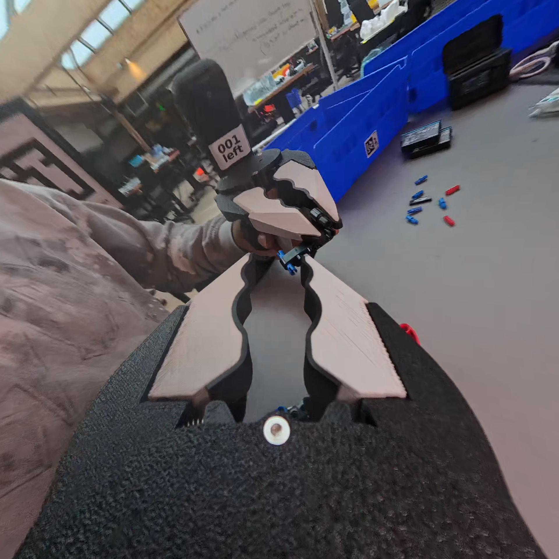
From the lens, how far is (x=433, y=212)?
27.2 cm

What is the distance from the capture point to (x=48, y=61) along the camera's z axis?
4035 mm

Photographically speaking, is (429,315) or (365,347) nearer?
(365,347)

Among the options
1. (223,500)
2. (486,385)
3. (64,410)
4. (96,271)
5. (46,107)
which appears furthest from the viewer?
(46,107)

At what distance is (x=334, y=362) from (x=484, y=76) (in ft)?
1.774

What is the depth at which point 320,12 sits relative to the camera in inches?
186.28

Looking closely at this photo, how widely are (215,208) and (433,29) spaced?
334.6 cm

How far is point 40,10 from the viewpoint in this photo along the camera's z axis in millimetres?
3686

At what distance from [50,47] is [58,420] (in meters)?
6.605

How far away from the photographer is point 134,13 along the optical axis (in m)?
4.734

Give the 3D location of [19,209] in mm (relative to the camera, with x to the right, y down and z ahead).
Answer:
(-282, -76, 254)

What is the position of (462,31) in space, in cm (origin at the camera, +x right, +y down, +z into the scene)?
(30.2, -41.0, 38.7)

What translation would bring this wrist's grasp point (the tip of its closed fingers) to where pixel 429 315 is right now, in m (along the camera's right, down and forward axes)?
(0.126, 0.045, 0.044)

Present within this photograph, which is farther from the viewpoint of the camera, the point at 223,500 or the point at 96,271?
the point at 96,271

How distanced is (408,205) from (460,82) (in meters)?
0.259

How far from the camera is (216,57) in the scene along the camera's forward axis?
187.3cm

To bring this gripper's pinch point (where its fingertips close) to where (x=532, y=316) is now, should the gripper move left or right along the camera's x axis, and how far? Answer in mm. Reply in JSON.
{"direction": "right", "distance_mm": 173}

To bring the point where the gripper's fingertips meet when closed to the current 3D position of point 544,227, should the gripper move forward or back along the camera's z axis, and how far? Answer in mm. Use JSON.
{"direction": "forward", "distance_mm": 44}

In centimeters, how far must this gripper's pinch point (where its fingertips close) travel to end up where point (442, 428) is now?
11.6

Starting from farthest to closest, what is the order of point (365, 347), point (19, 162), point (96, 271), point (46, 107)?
point (46, 107) > point (19, 162) > point (96, 271) > point (365, 347)

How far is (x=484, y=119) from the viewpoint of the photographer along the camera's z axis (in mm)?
345

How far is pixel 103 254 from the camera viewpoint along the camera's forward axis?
0.296 m

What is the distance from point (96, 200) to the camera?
2.141ft

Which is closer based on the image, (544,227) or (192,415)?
(192,415)

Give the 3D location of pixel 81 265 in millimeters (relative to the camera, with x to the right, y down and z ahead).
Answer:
(-222, -16, 264)

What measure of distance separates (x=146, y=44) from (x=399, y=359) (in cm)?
759.7

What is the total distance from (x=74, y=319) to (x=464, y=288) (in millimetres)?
351
